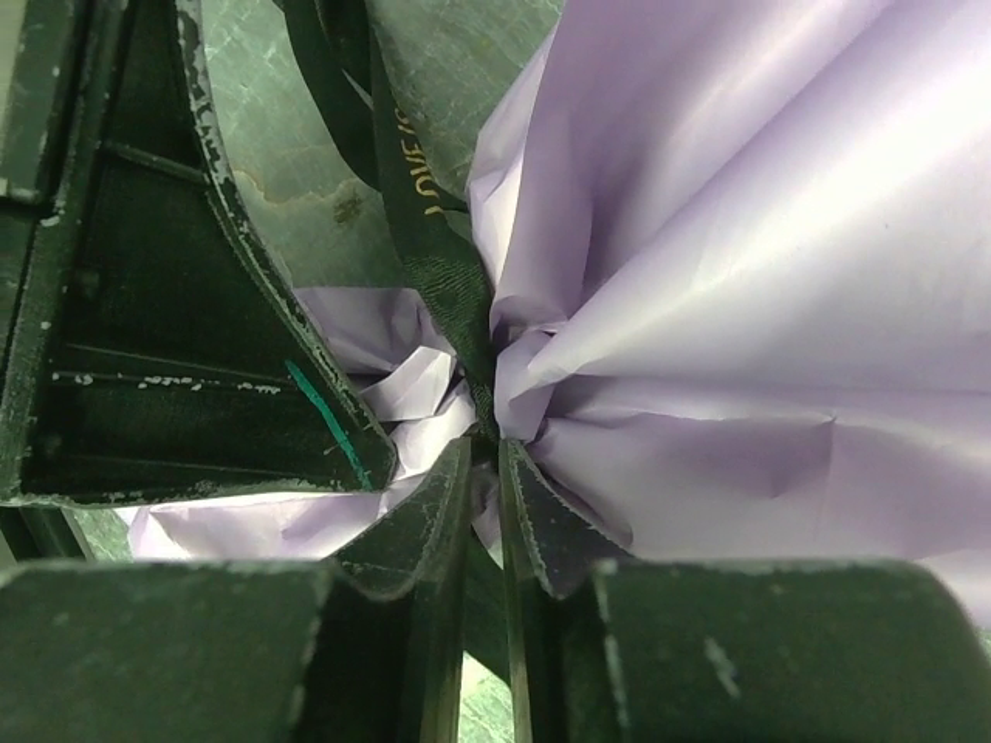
the lilac paper seen at x=731, y=197 distance along gripper axis (inches)	0.3
sideways offset of the lilac paper seen at x=731, y=197 from fingertips (inches; use signs: + is left)	-1.7
